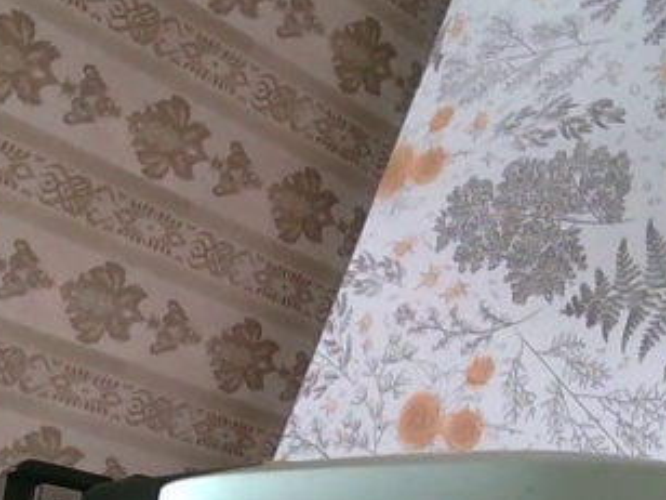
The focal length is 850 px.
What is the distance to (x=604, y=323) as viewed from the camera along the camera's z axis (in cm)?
48.7

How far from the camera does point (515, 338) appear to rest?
1.741ft

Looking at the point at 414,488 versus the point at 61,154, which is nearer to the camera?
the point at 414,488

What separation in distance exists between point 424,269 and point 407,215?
0.184 ft

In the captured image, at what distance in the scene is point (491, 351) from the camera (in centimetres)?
54.2

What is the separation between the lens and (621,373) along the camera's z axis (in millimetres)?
465

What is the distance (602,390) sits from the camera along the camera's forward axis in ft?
1.54

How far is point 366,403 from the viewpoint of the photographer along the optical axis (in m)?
0.61

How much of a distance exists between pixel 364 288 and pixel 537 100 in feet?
0.61

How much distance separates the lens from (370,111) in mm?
786

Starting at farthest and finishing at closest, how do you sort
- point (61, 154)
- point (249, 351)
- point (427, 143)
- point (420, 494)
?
point (249, 351), point (427, 143), point (61, 154), point (420, 494)

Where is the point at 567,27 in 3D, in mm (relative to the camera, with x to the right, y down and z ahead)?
(156, -148, 608)

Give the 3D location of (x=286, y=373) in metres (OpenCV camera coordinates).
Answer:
(-0.043, 0.113, 0.764)

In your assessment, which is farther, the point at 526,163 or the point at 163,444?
the point at 163,444

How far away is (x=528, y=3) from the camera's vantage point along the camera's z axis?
25.62 inches

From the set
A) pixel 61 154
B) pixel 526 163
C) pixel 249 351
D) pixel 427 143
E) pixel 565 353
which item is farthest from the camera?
pixel 249 351

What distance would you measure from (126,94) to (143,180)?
6.7 centimetres

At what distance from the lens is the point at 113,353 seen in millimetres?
672

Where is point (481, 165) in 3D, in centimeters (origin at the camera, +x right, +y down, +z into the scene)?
(10.3, -5.8, 62.0)

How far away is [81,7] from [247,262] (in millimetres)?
242

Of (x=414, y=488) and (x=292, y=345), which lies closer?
(x=414, y=488)

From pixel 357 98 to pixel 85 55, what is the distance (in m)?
0.25

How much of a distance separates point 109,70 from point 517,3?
30.8 cm
